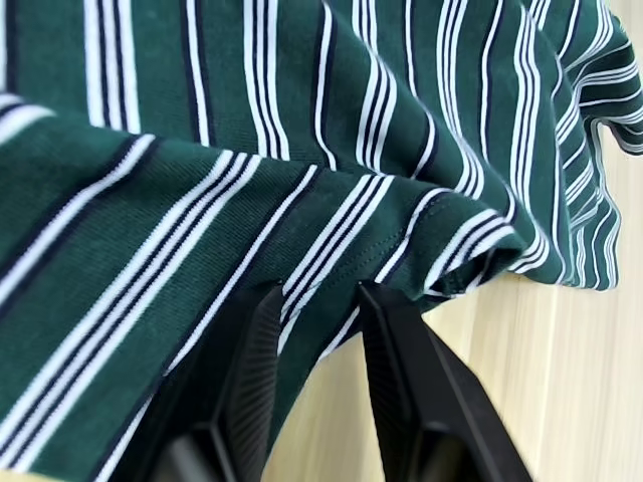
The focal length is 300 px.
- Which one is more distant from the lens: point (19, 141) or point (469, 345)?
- point (469, 345)
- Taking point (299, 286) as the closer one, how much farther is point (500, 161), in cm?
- 5.1 centimetres
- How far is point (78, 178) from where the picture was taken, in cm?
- 7.0 centimetres
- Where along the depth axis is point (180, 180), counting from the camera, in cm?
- 8.0 centimetres
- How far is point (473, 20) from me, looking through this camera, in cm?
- 13.6 centimetres
